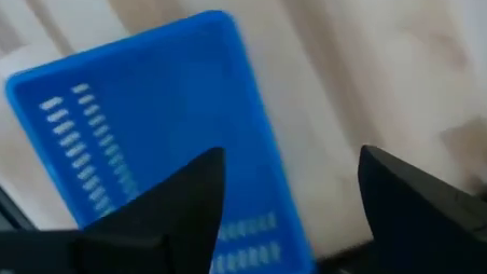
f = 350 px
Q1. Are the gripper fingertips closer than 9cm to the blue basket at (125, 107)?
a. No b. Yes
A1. a.

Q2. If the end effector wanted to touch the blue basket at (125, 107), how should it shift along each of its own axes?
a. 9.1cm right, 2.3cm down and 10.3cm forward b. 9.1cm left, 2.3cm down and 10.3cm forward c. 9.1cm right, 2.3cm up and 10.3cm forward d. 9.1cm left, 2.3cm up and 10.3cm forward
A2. b.

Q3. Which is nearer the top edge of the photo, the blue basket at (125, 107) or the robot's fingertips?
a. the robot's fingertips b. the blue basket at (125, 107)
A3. b.

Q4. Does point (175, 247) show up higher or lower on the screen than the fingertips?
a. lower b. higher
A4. a.

